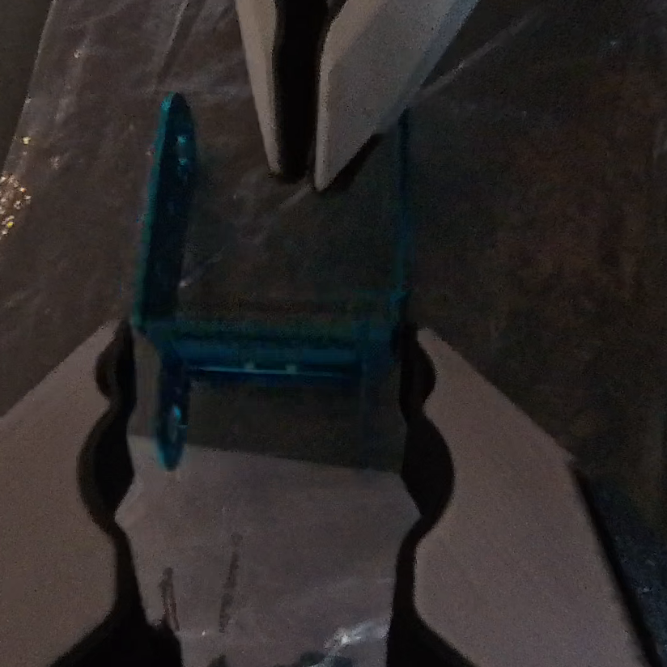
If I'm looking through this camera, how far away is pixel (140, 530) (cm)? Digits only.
14.9
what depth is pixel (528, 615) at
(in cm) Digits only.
7.1
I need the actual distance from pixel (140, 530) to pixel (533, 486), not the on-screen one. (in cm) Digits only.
9.8
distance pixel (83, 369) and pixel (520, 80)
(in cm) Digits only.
13.4
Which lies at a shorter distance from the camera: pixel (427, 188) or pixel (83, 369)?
pixel (83, 369)
